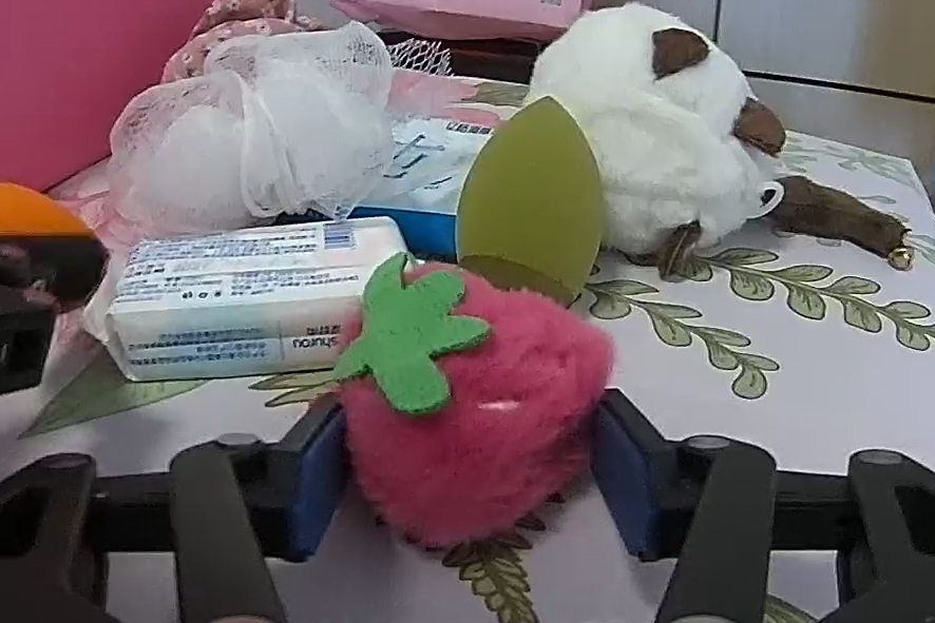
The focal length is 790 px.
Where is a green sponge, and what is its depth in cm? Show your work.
Location: (530, 199)
Edge pixels: (466, 176), (604, 214)
Size in the image = sqrt((604 - 466)**2 + (214 - 176)**2) = 143 px
Actual size ~ 4.0 cm
Depth = focal length * actual size / size in the image = 790 * 4.0 / 143 = 22.1 cm
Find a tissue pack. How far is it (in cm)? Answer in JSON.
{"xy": [258, 313], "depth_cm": 18.5}
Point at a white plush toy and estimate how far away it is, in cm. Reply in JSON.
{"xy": [649, 125], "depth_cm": 21.7}
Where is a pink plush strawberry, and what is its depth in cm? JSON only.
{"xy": [471, 412], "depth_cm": 12.2}
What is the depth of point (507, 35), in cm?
89.9
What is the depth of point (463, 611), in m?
0.13
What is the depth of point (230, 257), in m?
0.20
